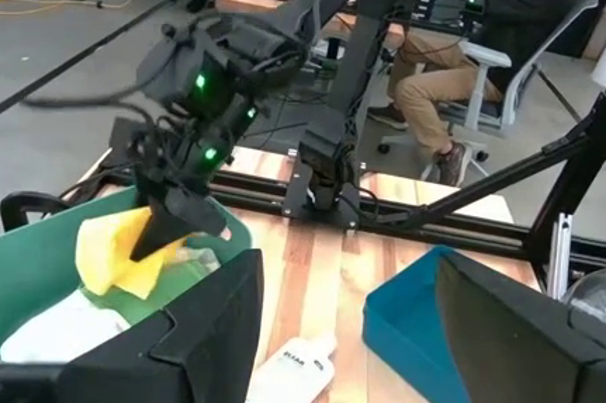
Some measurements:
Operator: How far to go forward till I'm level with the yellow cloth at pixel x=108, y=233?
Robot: The yellow cloth at pixel x=108, y=233 is 30.3 centimeters ahead.
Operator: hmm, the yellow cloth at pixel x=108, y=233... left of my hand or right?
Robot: Hmm, left.
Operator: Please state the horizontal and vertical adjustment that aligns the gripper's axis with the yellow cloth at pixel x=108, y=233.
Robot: It's 21.0 centimeters to the left and 13.4 centimeters down.
